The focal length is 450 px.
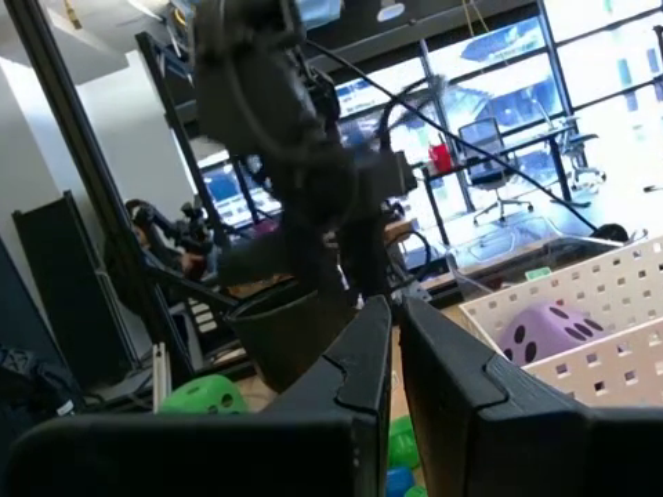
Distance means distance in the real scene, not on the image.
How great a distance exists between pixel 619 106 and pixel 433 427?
4.851 metres

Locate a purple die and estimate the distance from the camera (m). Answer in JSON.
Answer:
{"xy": [536, 333], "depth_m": 0.348}

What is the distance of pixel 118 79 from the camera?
11.572 ft

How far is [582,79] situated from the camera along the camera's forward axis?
3.957 meters

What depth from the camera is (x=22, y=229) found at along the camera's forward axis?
3237 millimetres

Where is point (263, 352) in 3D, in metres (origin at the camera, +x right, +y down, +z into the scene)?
(-0.091, 0.141, 0.619)

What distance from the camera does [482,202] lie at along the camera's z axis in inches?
155.76

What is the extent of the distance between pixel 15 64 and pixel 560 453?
4051 millimetres

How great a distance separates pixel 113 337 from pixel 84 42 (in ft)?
7.061

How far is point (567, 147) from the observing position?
158.34 inches

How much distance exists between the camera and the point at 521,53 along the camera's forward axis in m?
3.987

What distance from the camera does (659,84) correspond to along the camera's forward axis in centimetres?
387.4

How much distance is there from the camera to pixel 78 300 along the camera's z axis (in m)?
3.276

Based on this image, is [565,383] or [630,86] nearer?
[565,383]

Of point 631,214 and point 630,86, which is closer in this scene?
point 631,214

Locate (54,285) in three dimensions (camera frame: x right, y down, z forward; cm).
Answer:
(-192.7, 25.6, 326.5)

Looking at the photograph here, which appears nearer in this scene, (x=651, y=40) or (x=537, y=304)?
(x=537, y=304)

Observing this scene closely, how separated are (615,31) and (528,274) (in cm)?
432.3
